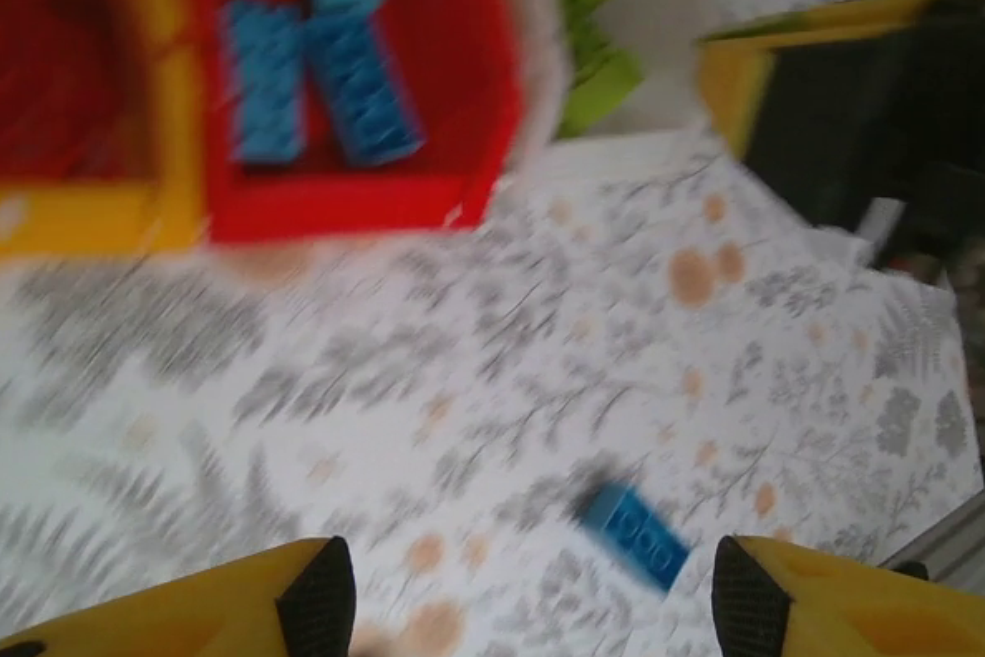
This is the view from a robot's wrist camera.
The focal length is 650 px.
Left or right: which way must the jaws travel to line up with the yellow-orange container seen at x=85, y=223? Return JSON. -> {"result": "left"}
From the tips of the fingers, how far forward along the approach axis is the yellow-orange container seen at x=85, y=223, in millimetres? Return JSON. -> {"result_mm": 138}
